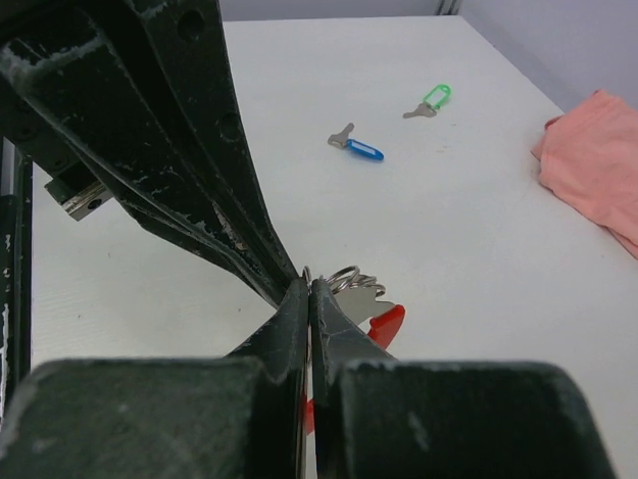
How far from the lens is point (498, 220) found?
1.438 feet

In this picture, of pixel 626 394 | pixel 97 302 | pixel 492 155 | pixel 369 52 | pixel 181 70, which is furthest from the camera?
pixel 369 52

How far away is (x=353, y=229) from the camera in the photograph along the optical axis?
39.8cm

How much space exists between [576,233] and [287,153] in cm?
33.6

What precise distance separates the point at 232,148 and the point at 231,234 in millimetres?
29

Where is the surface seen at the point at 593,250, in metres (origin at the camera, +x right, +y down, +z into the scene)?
(0.300, 0.012, 0.432)

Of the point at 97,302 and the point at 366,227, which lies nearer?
the point at 97,302

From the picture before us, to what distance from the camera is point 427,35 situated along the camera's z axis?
0.67 meters

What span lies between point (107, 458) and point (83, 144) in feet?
0.28

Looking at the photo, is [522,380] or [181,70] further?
[181,70]

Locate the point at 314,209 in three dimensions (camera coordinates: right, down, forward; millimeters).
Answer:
(-4, -30, 405)

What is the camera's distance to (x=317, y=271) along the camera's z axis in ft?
1.19

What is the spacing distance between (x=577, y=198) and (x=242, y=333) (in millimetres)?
413

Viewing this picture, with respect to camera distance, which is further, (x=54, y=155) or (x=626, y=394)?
(x=626, y=394)

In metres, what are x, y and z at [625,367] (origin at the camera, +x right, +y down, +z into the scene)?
(0.274, 0.114, 0.354)

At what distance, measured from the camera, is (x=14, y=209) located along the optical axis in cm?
35.0

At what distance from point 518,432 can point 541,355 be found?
374 mm

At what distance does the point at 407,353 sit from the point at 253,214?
23.9cm

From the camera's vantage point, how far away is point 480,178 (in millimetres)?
474

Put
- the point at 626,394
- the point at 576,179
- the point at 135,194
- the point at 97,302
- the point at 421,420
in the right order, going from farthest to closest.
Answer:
1. the point at 576,179
2. the point at 626,394
3. the point at 97,302
4. the point at 135,194
5. the point at 421,420

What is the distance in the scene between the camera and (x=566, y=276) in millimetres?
406

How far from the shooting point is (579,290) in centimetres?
39.7

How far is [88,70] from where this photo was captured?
3.30 inches
